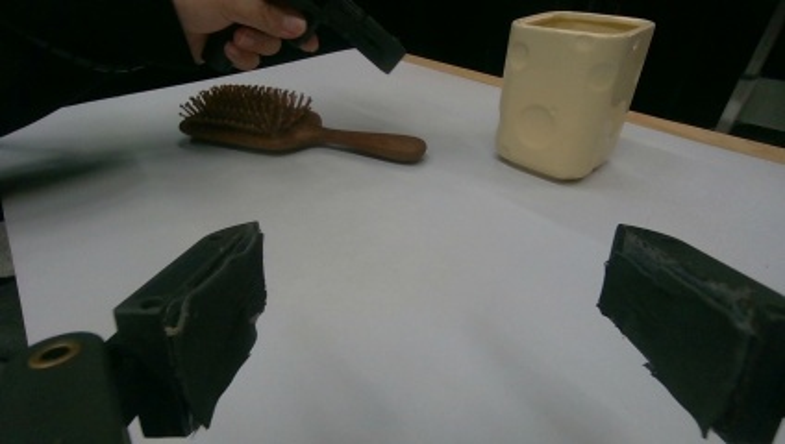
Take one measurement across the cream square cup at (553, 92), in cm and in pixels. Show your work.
Actual span ≈ 9.6 cm
Opposite edges: (501, 85), (630, 103)
Apparent span = √((630 − 501)² + (103 − 85)²) = 130 px
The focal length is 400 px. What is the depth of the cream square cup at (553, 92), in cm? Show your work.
Distance = focal length × actual span ÷ apparent span = 400 × 9.6 ÷ 130 = 29.5 cm
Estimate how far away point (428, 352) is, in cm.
19.2
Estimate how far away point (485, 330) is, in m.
0.202
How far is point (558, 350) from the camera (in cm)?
19.1
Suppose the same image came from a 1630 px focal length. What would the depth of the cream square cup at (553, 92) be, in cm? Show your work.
Distance = focal length × actual span ÷ apparent span = 1630 × 9.6 ÷ 130 = 120.4 cm
